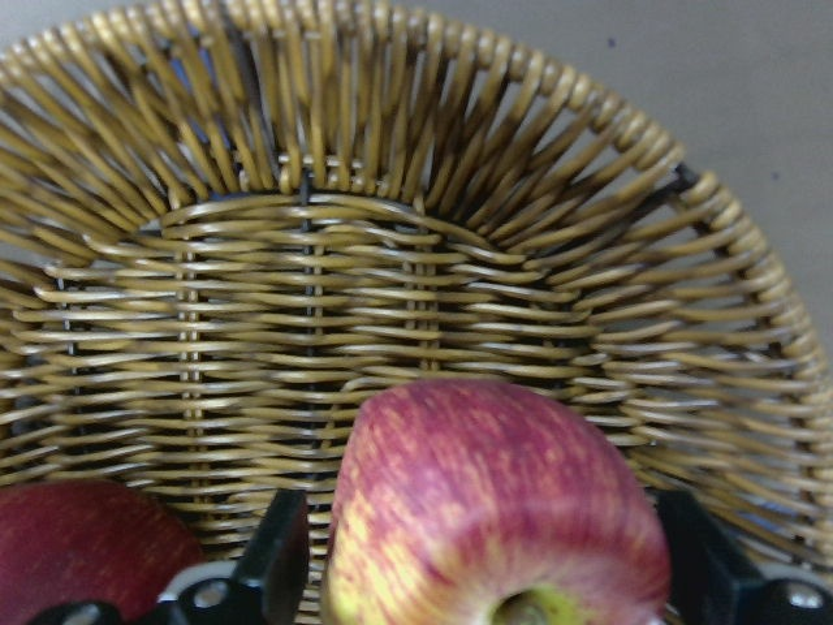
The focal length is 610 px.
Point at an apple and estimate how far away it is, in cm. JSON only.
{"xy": [490, 508], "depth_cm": 11.4}
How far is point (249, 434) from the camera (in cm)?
18.5
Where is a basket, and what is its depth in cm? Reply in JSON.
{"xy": [281, 208], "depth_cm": 16.5}
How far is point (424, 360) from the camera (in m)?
0.181
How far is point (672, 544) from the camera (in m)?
0.127
